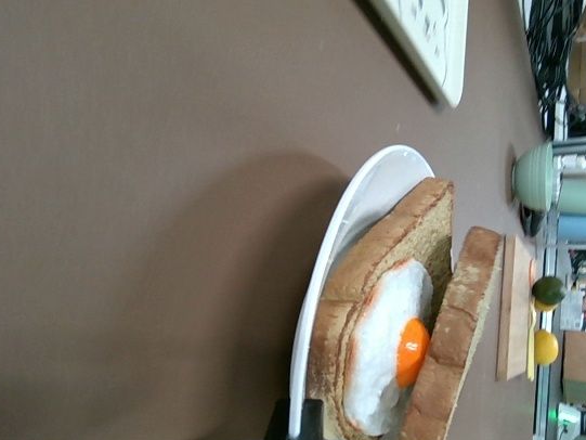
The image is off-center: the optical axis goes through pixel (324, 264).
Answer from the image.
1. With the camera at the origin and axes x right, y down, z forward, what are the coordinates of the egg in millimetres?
(30, 35, 192)
